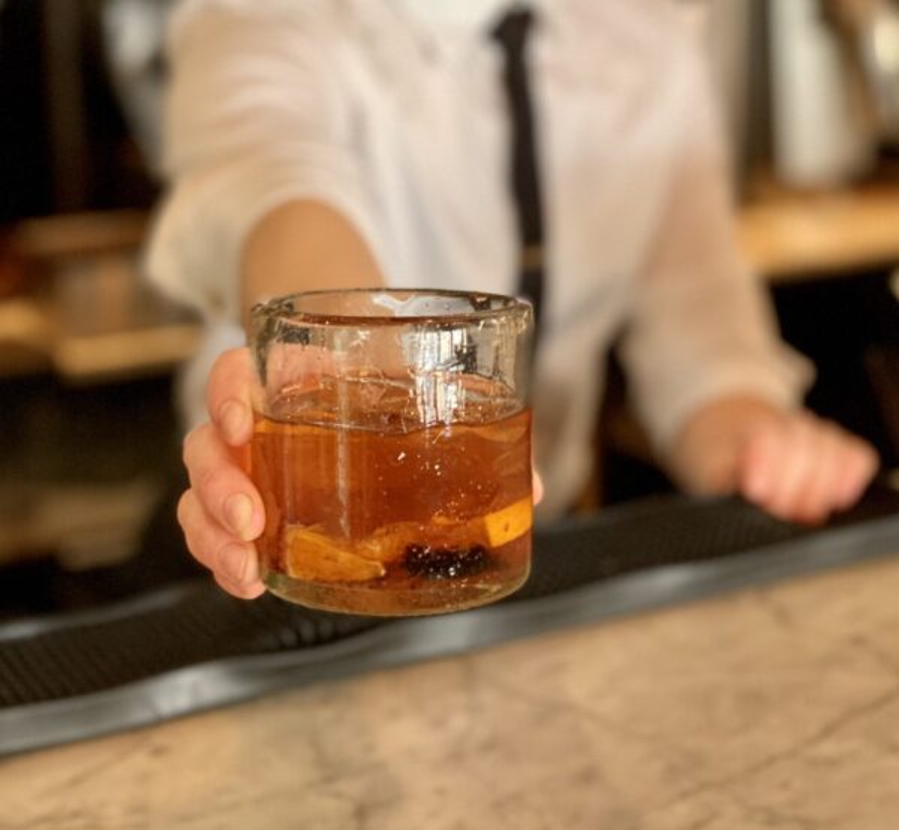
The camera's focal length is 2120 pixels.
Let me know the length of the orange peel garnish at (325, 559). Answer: 2.9 cm end to end.
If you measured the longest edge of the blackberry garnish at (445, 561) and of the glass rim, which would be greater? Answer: The glass rim wins.
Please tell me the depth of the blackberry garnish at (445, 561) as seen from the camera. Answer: Close to 62.0 cm.
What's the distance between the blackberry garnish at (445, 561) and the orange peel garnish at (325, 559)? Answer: roughly 3.5 cm
